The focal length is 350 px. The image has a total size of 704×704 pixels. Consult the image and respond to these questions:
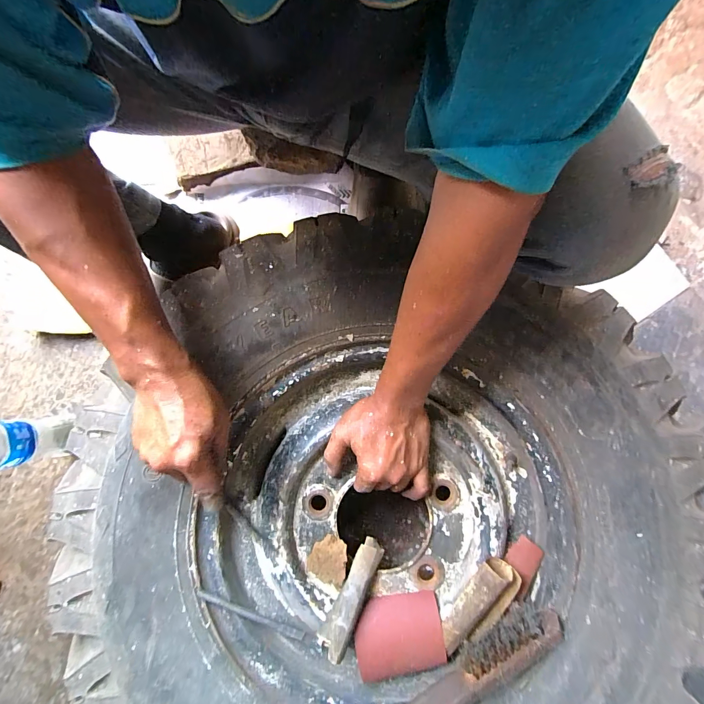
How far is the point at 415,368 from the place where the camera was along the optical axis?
1.133ft

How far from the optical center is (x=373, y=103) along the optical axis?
32.5 centimetres

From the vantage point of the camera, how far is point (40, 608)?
0.557 m

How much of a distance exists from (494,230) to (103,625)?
20.87 inches

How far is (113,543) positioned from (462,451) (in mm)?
405

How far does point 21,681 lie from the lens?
53.6 centimetres

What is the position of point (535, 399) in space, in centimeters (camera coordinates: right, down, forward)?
(21.5, 5.6, 40.9)

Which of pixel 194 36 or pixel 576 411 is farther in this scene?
pixel 576 411

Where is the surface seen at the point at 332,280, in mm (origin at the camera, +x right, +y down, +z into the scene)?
(-23, -85, 413)

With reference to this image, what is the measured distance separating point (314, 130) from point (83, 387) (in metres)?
0.576

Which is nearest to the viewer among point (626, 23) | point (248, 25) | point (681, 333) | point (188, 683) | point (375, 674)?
point (626, 23)

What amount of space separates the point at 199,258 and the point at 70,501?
1.175 feet

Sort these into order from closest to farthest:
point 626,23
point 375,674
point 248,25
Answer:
point 626,23 → point 248,25 → point 375,674

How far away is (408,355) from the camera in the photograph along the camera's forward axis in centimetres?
33.6

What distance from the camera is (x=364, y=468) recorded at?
38.6cm

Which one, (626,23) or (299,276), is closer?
(626,23)

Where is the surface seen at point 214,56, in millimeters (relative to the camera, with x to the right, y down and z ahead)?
(-107, -230, 271)

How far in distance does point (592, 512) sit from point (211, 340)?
1.548 feet

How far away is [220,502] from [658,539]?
453 mm

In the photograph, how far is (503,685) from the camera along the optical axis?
1.245 feet

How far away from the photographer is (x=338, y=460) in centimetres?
40.8

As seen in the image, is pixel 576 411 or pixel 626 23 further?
pixel 576 411

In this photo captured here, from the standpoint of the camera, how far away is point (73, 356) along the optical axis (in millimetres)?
619
